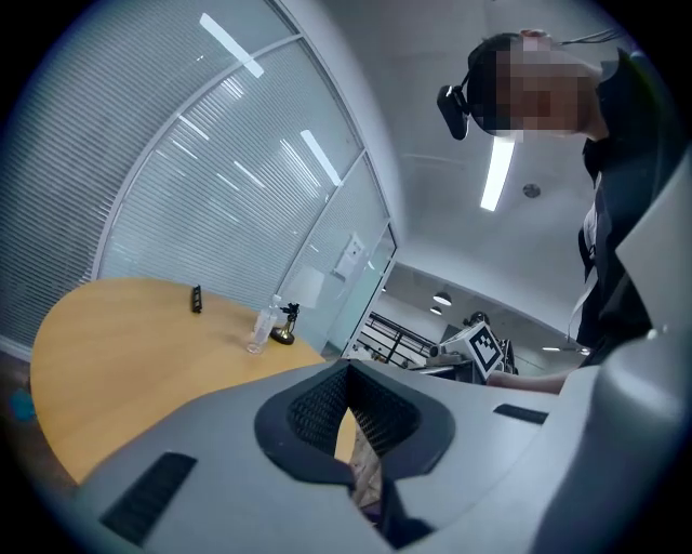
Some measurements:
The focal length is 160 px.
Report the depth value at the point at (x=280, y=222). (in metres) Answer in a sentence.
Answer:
The z-distance from the camera to the point at (x=280, y=222) is 1.005 metres.
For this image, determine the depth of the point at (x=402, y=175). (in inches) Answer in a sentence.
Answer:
Measured from the camera, the point at (x=402, y=175) is 81.7 inches away.
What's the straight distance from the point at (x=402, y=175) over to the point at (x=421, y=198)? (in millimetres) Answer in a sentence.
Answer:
The distance of the point at (x=402, y=175) from the point at (x=421, y=198) is about 681 millimetres.
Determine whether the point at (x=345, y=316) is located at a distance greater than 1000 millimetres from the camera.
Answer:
yep
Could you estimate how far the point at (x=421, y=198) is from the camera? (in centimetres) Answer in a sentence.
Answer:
Relative to the camera, the point at (x=421, y=198) sits at a depth of 254.1 centimetres.
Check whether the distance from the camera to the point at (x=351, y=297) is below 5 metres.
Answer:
yep
